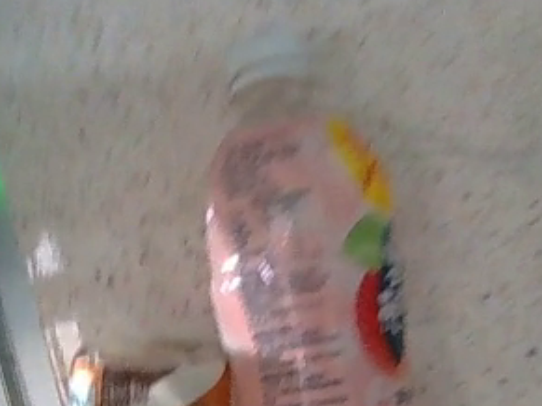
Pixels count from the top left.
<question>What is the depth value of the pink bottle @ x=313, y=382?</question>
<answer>~9.3 inches</answer>
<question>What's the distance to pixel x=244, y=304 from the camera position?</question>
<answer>~9.7 inches</answer>
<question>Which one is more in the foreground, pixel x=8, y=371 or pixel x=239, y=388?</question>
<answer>pixel x=239, y=388</answer>
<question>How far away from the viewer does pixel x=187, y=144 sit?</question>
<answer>~12.5 inches</answer>
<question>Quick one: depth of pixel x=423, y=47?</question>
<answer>~12.4 inches</answer>
